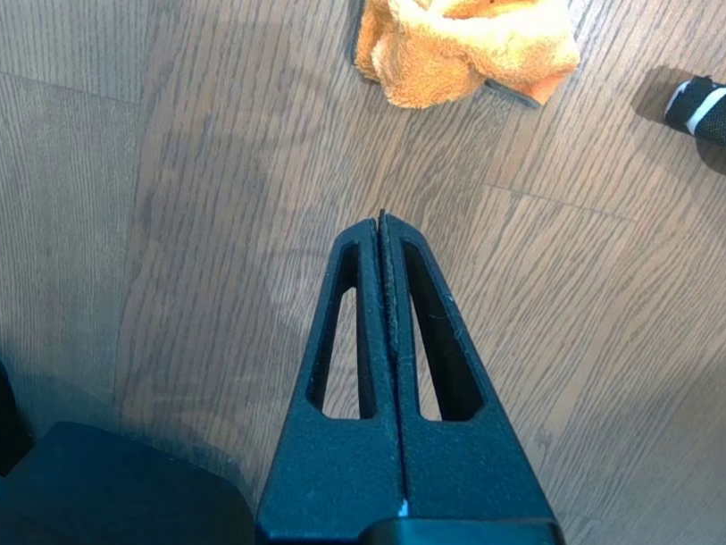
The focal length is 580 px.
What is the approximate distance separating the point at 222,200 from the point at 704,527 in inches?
22.43

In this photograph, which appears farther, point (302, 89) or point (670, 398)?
point (670, 398)

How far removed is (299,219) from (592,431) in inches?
13.12

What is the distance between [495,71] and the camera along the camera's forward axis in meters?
0.323

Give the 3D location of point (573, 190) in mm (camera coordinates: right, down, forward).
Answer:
(153, -61, 431)

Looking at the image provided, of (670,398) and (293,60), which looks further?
(670,398)

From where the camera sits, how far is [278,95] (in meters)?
0.397

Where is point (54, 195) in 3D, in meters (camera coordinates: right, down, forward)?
(-0.240, -0.060, 0.431)

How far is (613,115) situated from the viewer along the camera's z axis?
406 mm

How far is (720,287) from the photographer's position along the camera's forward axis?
0.472 meters

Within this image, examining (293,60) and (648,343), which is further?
(648,343)

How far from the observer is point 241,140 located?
41.2 centimetres

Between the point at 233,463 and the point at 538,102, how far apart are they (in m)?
0.420

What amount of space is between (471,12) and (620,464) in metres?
0.442

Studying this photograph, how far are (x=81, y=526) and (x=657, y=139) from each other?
46.6 centimetres

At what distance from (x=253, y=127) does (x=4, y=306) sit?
0.897 feet

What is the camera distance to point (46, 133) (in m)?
0.408

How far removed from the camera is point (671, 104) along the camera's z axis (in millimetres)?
372

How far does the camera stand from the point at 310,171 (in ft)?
1.388

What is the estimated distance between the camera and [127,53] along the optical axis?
0.383 meters

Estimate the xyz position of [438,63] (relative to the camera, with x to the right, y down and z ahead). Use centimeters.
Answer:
(4.0, -11.4, 31.3)
